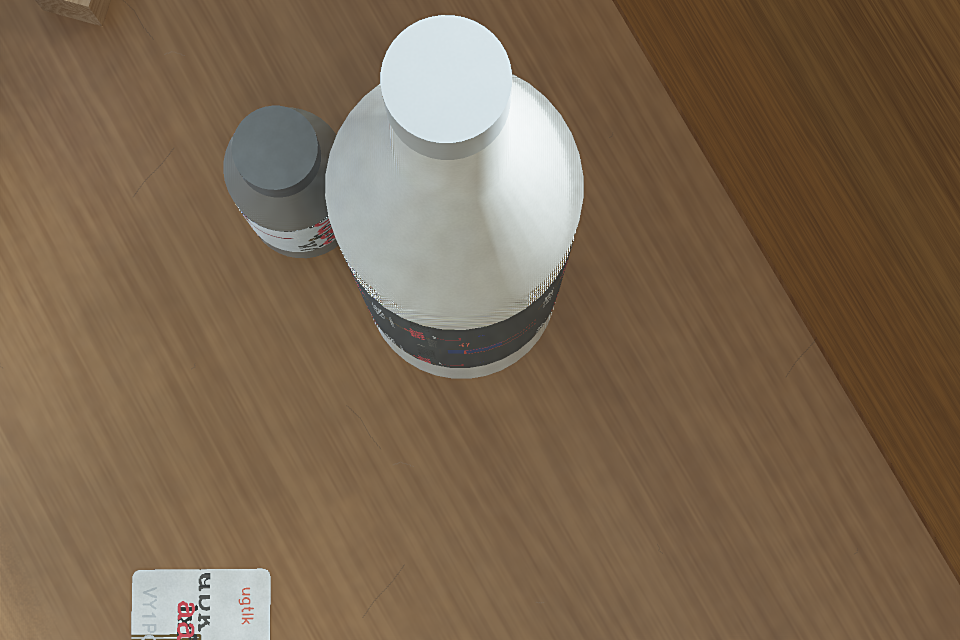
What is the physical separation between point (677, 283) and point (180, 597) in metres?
0.23

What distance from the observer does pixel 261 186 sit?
59.7cm

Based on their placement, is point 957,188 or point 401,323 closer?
point 401,323

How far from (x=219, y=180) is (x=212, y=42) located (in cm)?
5.8

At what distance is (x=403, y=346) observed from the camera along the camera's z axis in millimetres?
629

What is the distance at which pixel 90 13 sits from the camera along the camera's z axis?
689 millimetres

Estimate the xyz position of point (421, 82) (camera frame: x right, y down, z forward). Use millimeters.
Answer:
(-13, -54, 392)

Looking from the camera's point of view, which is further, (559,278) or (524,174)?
(559,278)

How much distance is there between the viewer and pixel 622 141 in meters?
0.70

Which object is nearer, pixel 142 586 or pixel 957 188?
pixel 957 188

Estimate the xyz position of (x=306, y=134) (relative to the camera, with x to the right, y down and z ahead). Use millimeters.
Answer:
(-60, -65, 600)

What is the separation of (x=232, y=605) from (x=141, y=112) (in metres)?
0.20

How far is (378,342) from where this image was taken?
2.255 feet

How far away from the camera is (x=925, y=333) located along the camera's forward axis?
0.73 m

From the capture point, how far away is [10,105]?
70.1cm

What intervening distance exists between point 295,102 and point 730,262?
0.615 ft

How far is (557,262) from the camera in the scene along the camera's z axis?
503 millimetres

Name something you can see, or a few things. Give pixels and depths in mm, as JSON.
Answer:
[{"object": "bottle", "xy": [283, 179], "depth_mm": 597}]
